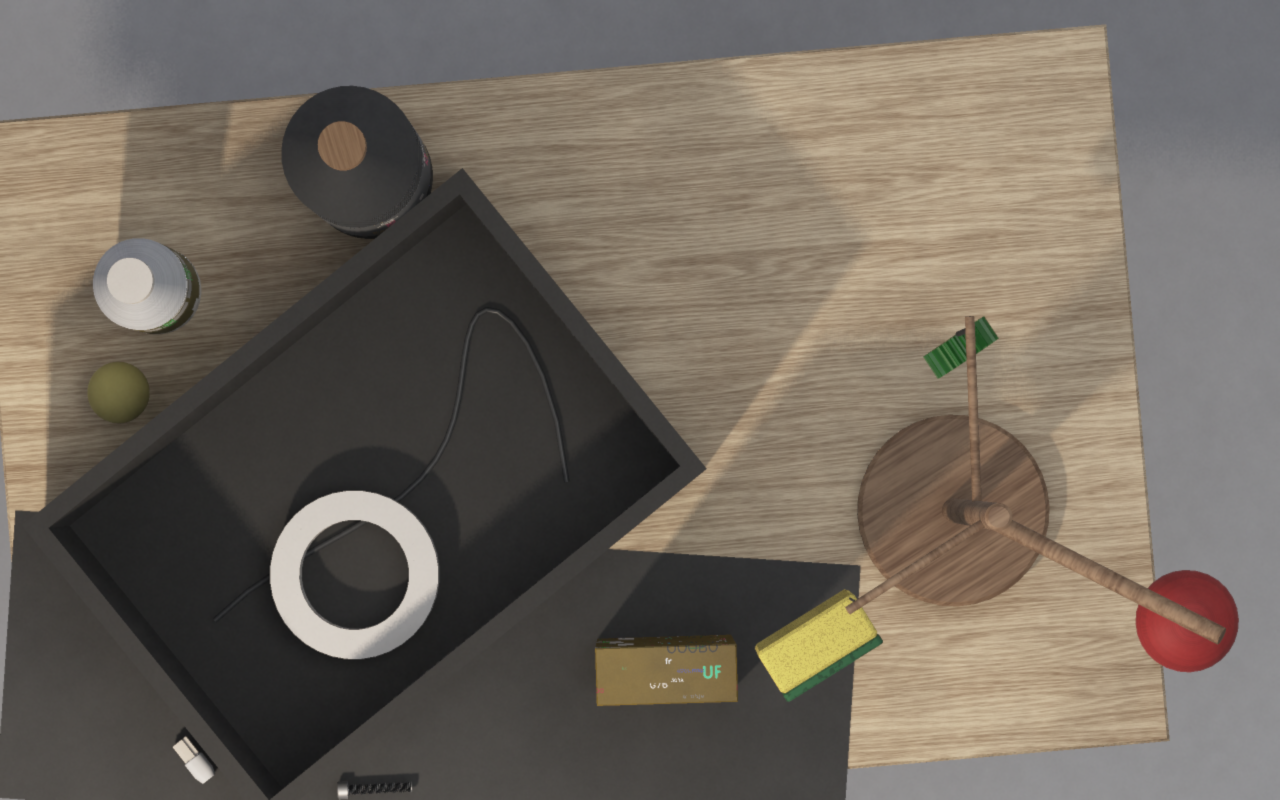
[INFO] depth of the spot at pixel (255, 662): 3.22 metres
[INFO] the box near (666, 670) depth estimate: 3.05 metres
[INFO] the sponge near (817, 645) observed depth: 2.95 metres
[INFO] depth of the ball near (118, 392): 3.18 metres
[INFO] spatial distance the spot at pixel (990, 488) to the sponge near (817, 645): 0.30 metres
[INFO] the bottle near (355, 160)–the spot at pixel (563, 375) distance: 0.36 metres
